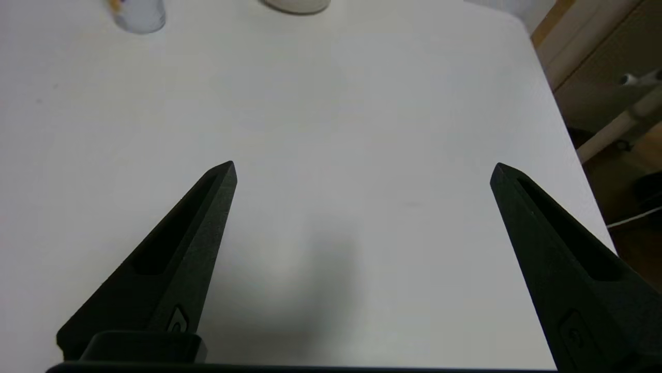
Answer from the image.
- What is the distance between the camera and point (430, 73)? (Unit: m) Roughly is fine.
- 0.43 meters, roughly.
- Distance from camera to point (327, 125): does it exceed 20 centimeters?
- Yep.
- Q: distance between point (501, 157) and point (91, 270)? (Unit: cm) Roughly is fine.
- Close to 39 centimeters.
